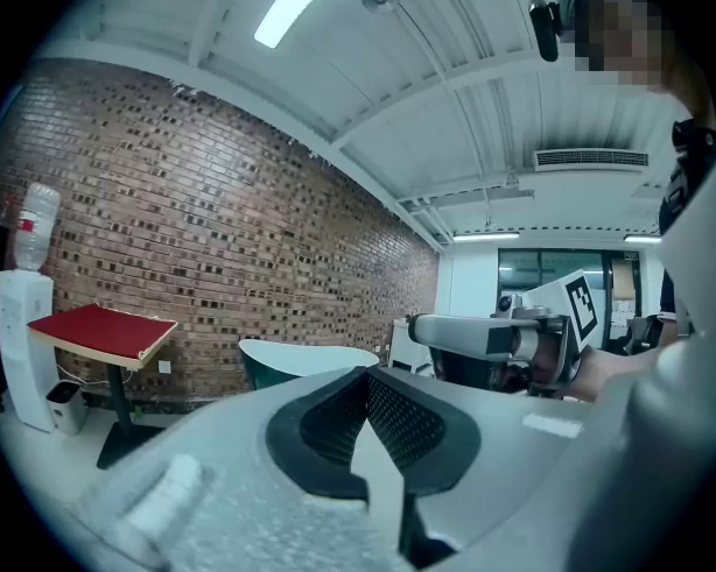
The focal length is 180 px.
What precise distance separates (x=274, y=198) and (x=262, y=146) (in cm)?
49.3

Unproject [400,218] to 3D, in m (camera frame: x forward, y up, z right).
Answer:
(2.740, 1.118, 0.697)

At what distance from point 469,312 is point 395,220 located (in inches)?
104.36

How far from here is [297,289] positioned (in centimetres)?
155.1

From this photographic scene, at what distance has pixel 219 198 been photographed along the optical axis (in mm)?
1017

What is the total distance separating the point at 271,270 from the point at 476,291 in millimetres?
3975

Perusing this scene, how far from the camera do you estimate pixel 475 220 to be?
2.99 metres

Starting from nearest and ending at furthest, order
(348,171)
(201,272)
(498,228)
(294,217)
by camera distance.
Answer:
(201,272), (294,217), (348,171), (498,228)

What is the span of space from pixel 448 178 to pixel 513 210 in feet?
4.64

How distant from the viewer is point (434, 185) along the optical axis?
7.254ft

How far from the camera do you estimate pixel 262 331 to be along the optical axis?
1.34 meters

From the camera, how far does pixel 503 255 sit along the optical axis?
3.27 metres

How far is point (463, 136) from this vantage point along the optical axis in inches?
54.20

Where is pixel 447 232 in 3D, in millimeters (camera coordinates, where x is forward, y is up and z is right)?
(3280, 1105, 1823)

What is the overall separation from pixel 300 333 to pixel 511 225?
4.09m

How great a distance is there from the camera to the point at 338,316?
6.317 feet

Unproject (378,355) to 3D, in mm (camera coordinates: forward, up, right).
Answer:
(2523, -1053, 303)

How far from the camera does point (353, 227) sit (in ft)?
6.58

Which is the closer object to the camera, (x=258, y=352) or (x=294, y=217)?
(x=258, y=352)

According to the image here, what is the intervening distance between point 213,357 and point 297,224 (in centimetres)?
129.0

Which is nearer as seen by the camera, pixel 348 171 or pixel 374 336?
pixel 348 171

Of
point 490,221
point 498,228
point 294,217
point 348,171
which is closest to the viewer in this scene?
point 294,217

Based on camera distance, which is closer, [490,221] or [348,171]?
[348,171]
